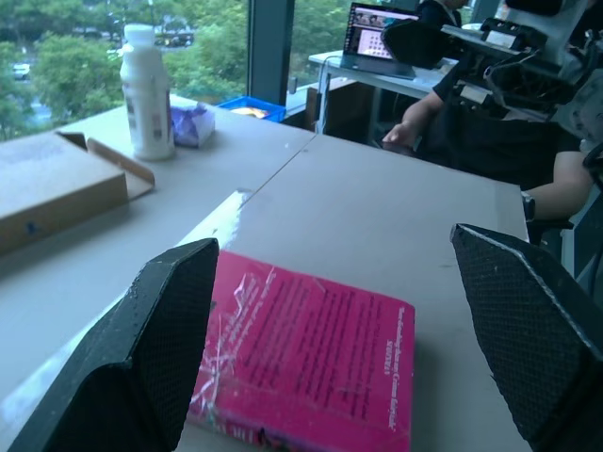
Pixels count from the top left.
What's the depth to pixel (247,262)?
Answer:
approximately 36.1 cm
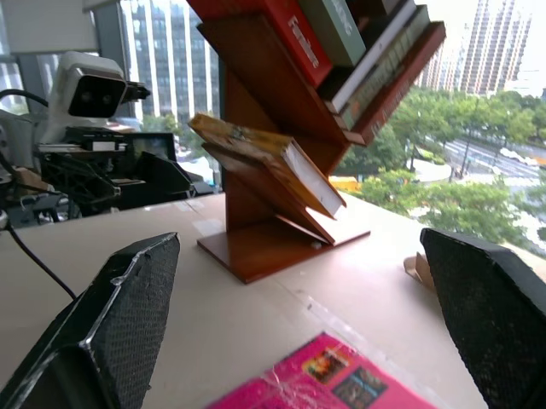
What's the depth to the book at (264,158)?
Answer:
approximately 41.2 cm
